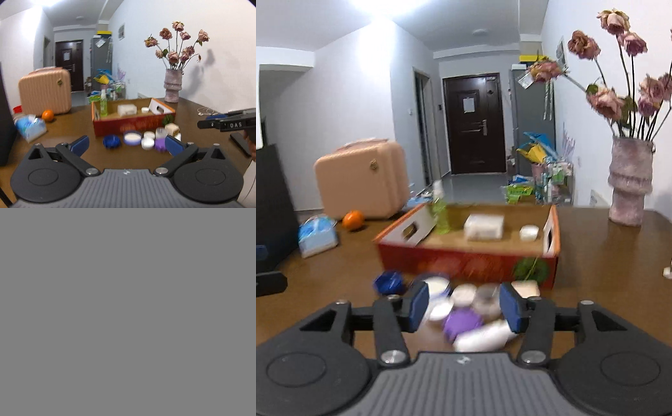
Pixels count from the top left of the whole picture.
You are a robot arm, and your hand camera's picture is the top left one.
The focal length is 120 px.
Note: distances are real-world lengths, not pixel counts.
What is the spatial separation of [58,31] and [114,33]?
2.684 m

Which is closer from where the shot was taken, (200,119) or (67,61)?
(200,119)

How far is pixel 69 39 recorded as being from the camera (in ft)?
12.160

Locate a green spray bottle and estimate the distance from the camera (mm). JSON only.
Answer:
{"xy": [103, 105], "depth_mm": 560}

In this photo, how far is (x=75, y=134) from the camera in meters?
0.419

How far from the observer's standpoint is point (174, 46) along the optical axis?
3.145ft

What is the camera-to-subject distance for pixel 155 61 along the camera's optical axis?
131.3 cm

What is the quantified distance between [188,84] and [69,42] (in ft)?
15.117

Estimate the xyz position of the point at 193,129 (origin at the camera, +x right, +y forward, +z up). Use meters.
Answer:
(0.287, 0.458, -0.097)

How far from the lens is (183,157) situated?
0.072m

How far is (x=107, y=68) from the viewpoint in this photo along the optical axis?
3.067m

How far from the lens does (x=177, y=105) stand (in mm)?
779

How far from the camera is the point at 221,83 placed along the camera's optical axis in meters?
0.599

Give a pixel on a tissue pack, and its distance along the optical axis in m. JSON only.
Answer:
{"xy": [30, 126], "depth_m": 0.331}

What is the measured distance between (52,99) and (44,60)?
3273mm

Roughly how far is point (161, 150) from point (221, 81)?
653mm

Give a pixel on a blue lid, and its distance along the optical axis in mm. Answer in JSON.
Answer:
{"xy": [111, 140], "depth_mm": 360}

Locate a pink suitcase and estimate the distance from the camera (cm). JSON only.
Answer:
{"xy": [45, 91], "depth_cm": 49.4}

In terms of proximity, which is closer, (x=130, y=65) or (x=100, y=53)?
(x=130, y=65)

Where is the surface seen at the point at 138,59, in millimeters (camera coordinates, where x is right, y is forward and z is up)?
(162, 1693, 715)

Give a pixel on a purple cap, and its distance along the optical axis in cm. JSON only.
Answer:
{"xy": [160, 143], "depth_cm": 35.1}

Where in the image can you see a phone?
(240, 143)

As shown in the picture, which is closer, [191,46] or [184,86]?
[191,46]
